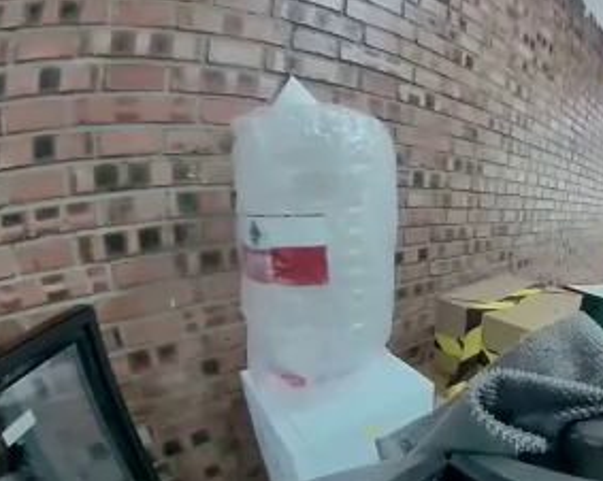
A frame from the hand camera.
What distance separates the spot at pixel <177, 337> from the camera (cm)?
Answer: 71.3 cm.
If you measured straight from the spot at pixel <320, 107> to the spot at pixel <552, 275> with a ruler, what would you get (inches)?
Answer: 70.7 in.
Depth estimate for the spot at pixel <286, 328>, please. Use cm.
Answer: 48.9 cm.
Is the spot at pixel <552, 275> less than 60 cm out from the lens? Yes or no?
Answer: No.
